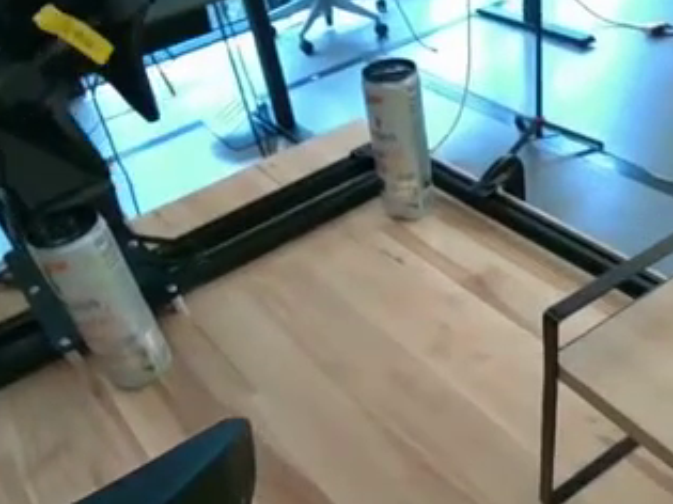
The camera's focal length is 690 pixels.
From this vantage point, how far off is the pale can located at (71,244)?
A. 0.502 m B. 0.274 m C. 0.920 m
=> A. 0.502 m
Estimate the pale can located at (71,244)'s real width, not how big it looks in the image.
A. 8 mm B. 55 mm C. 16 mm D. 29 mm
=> B. 55 mm
